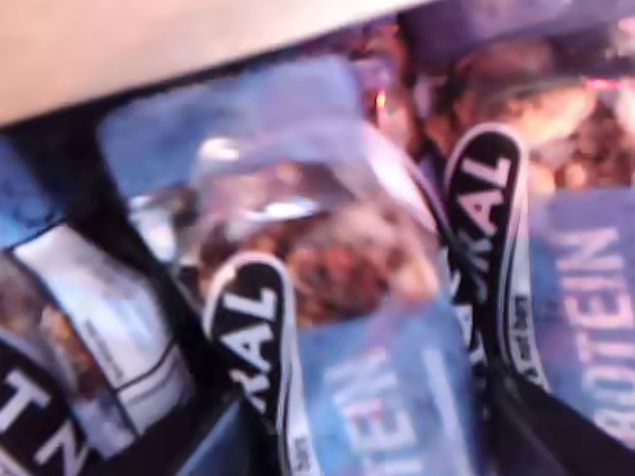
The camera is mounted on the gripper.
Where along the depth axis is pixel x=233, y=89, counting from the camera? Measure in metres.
0.104m
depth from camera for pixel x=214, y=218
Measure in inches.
4.1in
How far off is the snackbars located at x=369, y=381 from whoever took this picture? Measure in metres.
0.112m
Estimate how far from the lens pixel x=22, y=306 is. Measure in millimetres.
104mm
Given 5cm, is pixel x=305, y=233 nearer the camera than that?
No
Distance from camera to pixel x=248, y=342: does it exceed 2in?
Yes
